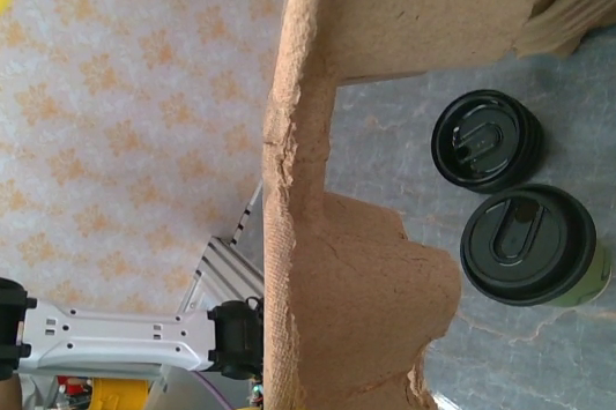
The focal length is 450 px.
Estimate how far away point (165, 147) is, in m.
0.741
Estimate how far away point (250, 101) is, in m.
0.783
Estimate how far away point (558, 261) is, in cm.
29.3
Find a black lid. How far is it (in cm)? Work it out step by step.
Location: (528, 245)
Edge pixels: (482, 290), (573, 199)
Apparent size = √((573 − 482)² + (290 − 199)²) = 129 px
Real size ≈ 8.6 cm
Depth = focal length × real size / apparent size = 450 × 8.6 / 129 = 30.0 cm
